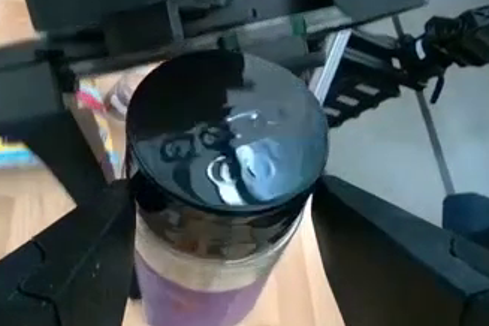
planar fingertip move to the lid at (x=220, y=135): Left by 0.001 m, then up by 0.016 m
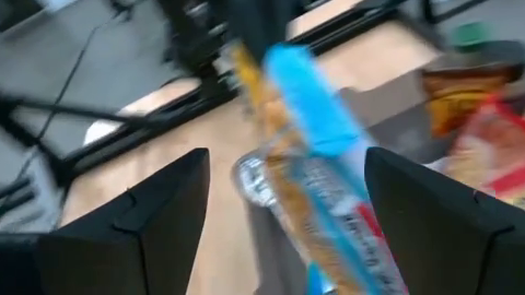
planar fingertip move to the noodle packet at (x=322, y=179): Right by 0.014 m, then down by 0.015 m
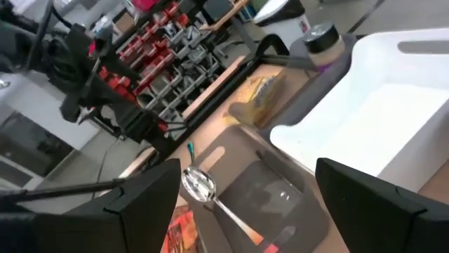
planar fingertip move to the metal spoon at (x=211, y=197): Left by 0.032 m, then down by 0.160 m
